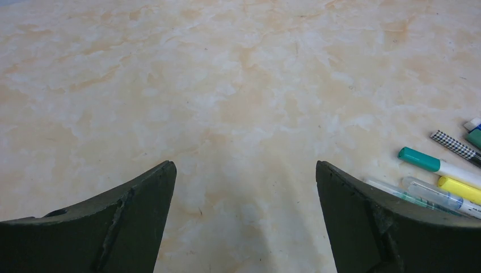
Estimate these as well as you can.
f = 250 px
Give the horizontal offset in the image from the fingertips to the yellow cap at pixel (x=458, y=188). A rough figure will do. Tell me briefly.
0.18 m right, approximately.
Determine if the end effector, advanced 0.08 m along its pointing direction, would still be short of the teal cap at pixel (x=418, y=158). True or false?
false
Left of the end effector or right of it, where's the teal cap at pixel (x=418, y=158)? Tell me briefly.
Looks like right.
